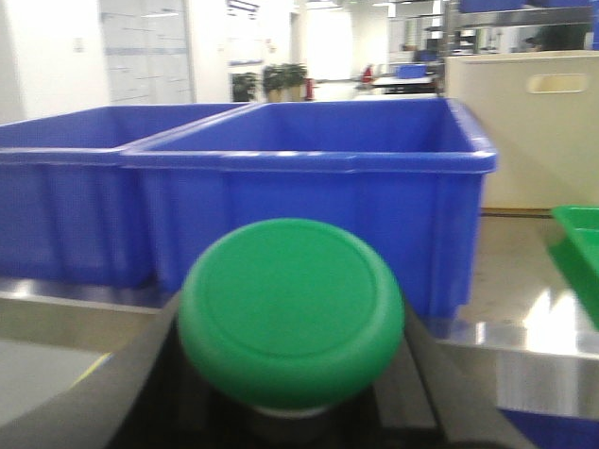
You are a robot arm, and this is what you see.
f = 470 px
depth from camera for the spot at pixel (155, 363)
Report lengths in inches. Approximately 3.4 in
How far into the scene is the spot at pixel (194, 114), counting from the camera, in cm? Approximately 90.8 cm
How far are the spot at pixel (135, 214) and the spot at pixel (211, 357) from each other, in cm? Approximately 46.9 cm
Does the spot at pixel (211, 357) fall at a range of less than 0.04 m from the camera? Nope
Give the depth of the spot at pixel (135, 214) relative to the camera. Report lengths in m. Approximately 0.515 m
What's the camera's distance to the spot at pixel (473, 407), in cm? Approximately 7.8 cm
